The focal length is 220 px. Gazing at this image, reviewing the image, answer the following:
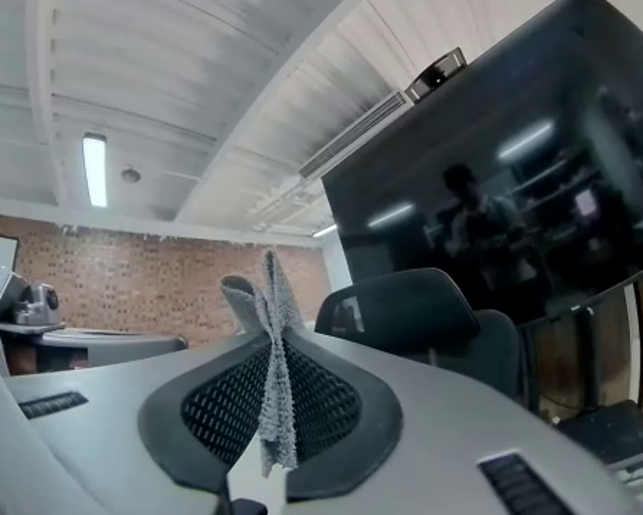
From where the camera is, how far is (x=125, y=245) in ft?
7.269

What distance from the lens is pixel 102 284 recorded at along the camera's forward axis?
1.917 metres

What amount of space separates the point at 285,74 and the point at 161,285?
2.920m

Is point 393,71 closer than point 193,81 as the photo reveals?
No

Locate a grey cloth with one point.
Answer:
[276,384]

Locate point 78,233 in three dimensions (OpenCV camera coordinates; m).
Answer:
(-3.060, -0.163, 1.738)

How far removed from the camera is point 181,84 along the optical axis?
112.4cm

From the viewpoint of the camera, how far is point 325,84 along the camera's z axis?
1.566 m

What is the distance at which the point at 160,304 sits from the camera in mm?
2439

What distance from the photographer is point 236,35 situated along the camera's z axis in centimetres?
93.5

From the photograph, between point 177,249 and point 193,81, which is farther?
point 177,249

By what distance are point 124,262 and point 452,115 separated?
3.428 m

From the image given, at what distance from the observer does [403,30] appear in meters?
1.184

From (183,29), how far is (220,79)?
49.4 centimetres

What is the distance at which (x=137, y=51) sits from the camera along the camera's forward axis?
2.372 ft

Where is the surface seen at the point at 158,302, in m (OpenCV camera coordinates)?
(-2.126, 0.690, 2.433)

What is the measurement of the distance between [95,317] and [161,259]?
3.844ft

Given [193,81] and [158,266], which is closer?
[193,81]
